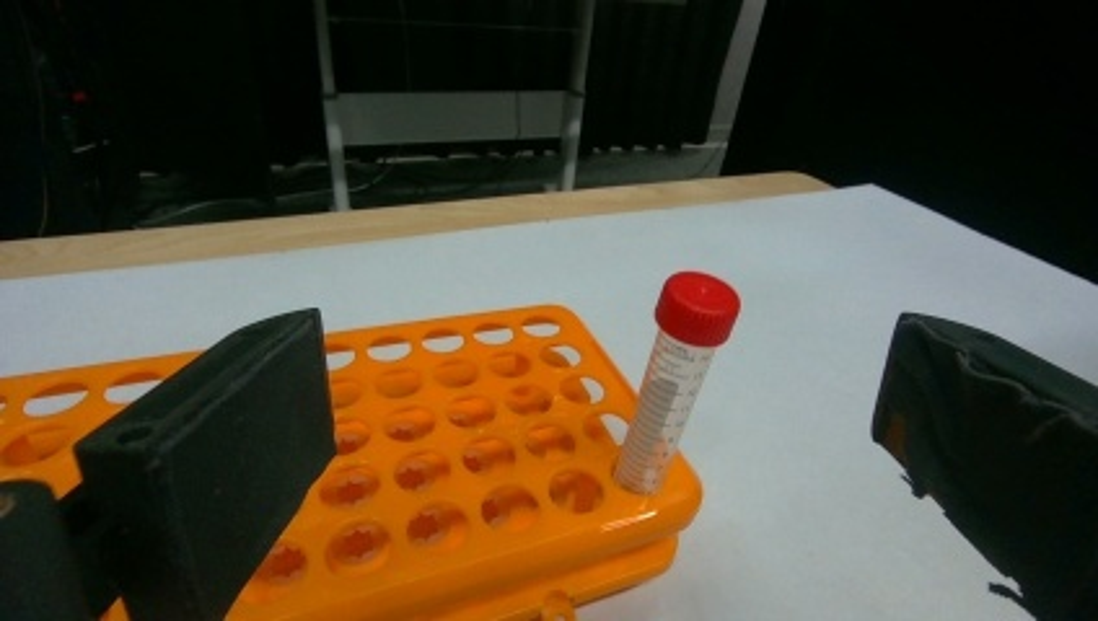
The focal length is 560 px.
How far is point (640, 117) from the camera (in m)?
2.441
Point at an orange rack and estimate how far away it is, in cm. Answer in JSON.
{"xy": [467, 521], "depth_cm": 16.9}
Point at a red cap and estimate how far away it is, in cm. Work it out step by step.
Position in the image: (700, 301)
Edge pixels: (660, 297), (734, 321)
Span in the image = √((734 − 660)² + (321 − 297)²) = 78 px
Physical span ≈ 2.0 cm
Depth = focal length × physical span / span in the image = 560 × 2.0 / 78 = 14.4 cm
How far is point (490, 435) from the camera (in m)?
0.199
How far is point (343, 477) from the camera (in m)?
0.181
